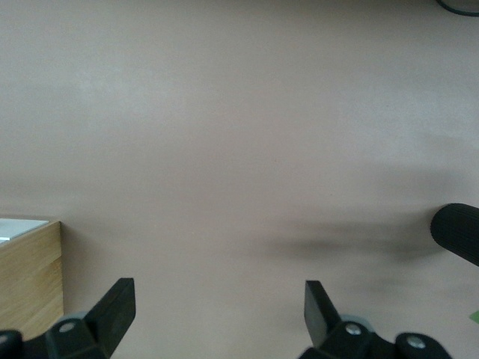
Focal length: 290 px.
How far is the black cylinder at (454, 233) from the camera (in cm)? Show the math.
Actual span: about 9.8 cm
Opposite edges: (454, 203), (454, 253)
Apparent span = 253 - 203 = 50 px
Distance = focal length * actual span / apparent span = 290 * 9.8 / 50 = 56.8 cm
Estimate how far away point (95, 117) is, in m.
0.554
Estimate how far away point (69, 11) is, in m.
0.525
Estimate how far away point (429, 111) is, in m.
0.554
